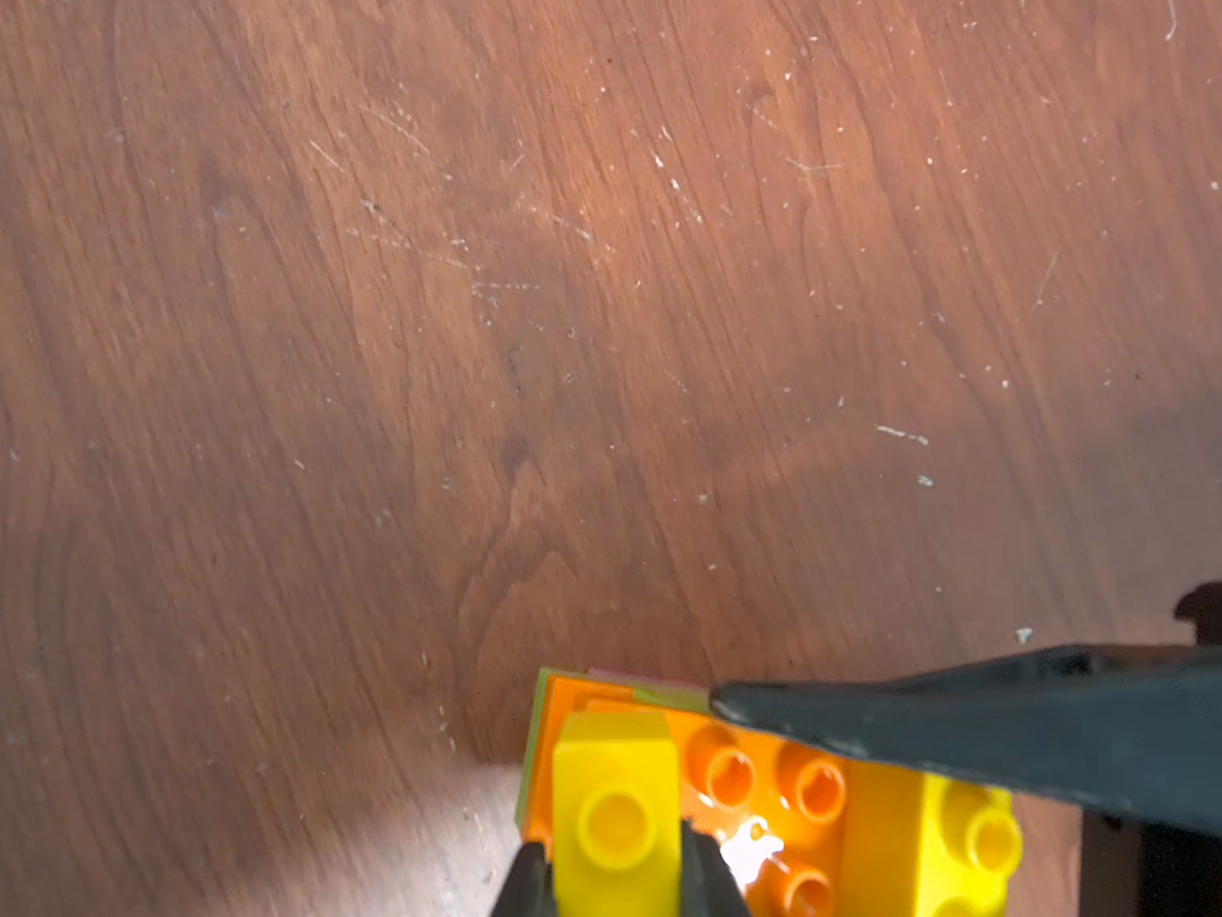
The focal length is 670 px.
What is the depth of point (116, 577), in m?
0.14
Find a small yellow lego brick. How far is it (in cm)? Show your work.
Pixel: (618, 762)
Edge pixels: (553, 873), (679, 869)
Size in pixels = √((679 − 553)² + (873 − 869)²) = 126 px
True size ≈ 1.4 cm
Depth = focal length × true size / size in pixels = 670 × 1.4 / 126 = 7.4 cm
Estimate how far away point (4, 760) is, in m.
0.14
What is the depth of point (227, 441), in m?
0.15
